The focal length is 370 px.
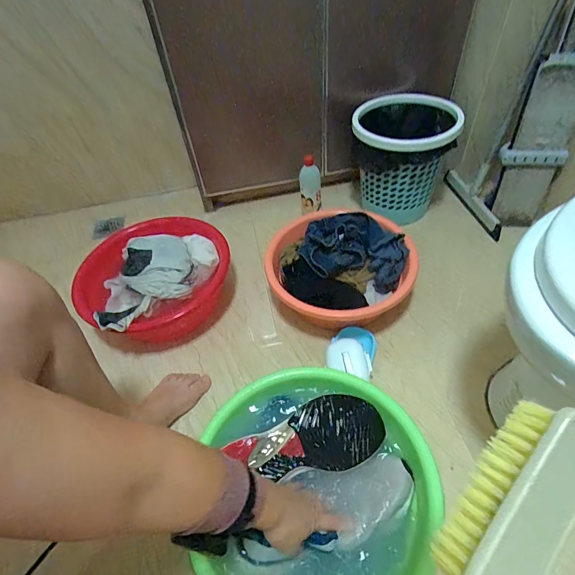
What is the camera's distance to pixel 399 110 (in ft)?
3.207

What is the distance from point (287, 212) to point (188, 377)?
25.64 inches

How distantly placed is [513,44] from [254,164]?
0.688 metres

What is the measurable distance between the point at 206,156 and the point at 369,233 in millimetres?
510

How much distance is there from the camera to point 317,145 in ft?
3.451

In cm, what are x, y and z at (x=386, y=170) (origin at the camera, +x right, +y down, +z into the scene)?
(24.9, -29.6, 91.9)

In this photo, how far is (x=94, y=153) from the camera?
107.3 cm

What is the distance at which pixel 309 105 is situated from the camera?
0.887 metres

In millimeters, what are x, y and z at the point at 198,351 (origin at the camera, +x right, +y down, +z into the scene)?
(-209, 151, 858)

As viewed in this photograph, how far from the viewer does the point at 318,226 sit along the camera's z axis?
0.866 m

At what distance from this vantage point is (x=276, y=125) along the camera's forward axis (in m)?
0.918

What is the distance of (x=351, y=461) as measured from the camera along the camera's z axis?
56.6cm

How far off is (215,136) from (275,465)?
762 millimetres

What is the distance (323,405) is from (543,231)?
1.291ft

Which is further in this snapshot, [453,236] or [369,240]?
[453,236]

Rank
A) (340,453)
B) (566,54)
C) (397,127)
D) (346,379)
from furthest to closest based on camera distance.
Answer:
(397,127)
(566,54)
(346,379)
(340,453)

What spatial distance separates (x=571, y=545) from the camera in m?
0.545

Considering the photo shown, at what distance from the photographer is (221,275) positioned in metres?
0.871

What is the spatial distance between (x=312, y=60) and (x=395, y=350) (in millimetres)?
622

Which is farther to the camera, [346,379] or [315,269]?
[315,269]

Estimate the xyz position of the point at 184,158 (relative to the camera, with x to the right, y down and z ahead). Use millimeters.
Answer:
(-294, -371, 1047)

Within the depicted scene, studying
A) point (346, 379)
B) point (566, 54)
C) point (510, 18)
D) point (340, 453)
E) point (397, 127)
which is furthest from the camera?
point (397, 127)

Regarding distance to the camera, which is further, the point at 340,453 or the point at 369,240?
the point at 369,240
